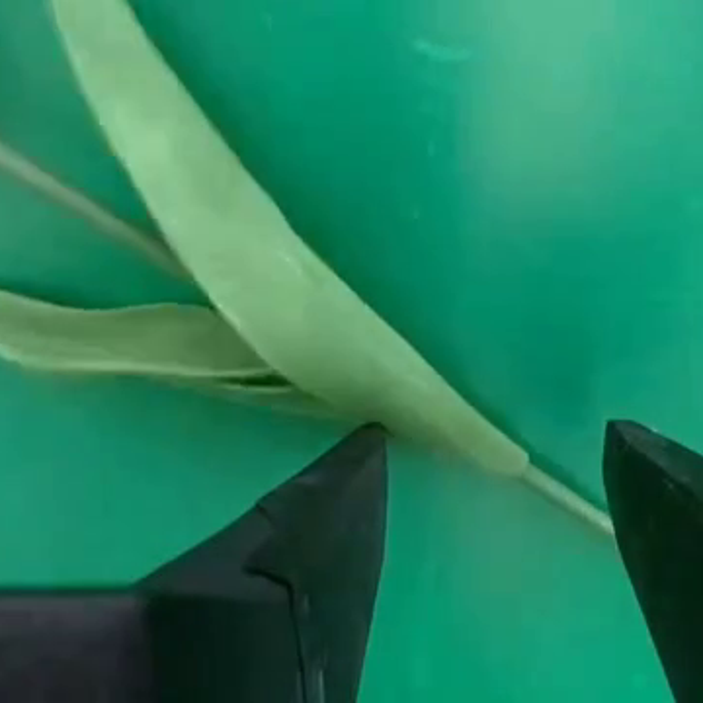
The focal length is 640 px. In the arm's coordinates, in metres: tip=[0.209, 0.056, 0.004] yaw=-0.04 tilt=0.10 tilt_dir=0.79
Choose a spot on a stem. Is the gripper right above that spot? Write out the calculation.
Stem: at (569, 500)
Where the gripper would land: (475, 432)
Gap right in the picture: about 0.021 m
Gap up in the picture: about -0.018 m
Picture right, in the arm's axes = (cos(yaw), sin(yaw)) = (cos(-0.04), sin(-0.04)) = (0.999, -0.040)
Picture up, in the arm's axes = (-sin(yaw), cos(yaw)) = (0.040, 0.999)
Move = gap right * picture right + gap up * picture up = 0.021 * (0.999, -0.040) + (-0.018) * (0.040, 0.999) = (0.020, -0.019) m
New position = tip + move = (0.209, 0.056) + (0.020, -0.019) = (0.229, 0.037) m
Length of the move = sqrt(0.020^2 + (-0.019)^2) = 0.028 m
Lined up (within 0.02 m)? 0.028 >= 0.02, so no
